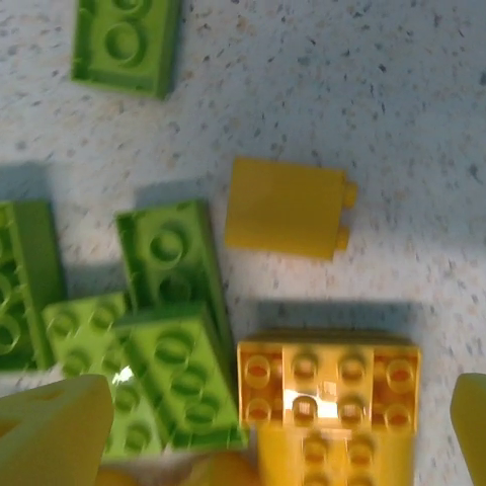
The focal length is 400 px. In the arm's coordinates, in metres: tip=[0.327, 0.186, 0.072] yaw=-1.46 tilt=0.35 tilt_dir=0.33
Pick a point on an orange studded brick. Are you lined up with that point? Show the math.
Orange studded brick: pixel (329, 383)
Spot straight below the gripper: (292, 318)
Offset right in the image ≈ 0.013 m
Offset up in the image ≈ -0.018 m
Image right, in the arm's axes = (cos(yaw), sin(yaw)) = (cos(-1.46), sin(-1.46)) = (0.111, -0.994)
Image up, in the arm's axes = (-sin(yaw), cos(yaw)) = (0.994, 0.111)
Move = offset right × image right + offset up × image up = 0.013 × (0.111, -0.994) + (-0.018) × (0.994, 0.111) = (-0.016, -0.015) m
New position = tip + move = (0.327, 0.186) + (-0.016, -0.015) = (0.311, 0.171) m
Length of the move = √((-0.016)² + (-0.015)²) = 0.022 m
Lined up (within 0.02 m)? 0.022 ≥ 0.02, so no
